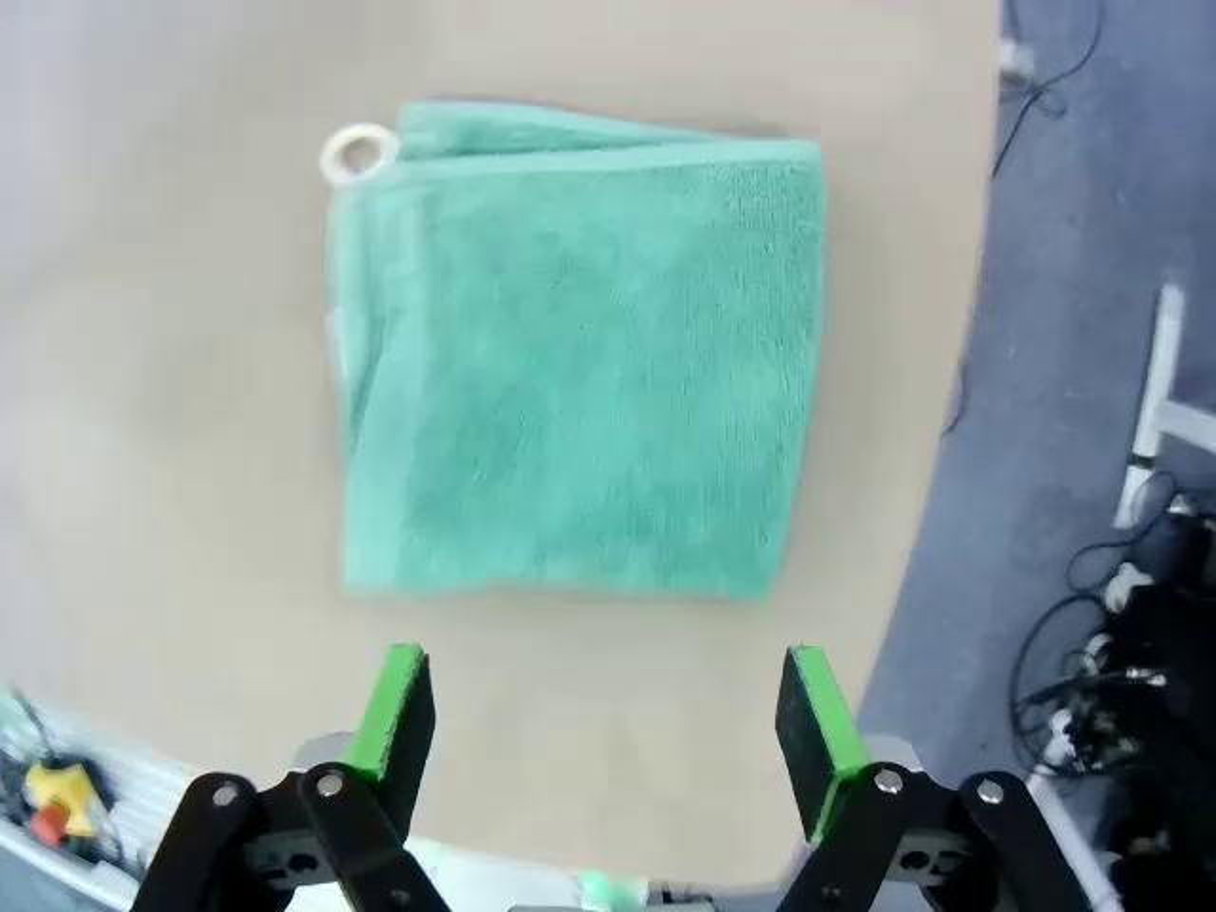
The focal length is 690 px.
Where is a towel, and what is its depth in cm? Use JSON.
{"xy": [580, 352], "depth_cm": 24.8}
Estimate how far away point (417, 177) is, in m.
0.236
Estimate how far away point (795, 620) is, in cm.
29.8
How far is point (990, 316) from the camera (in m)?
1.078
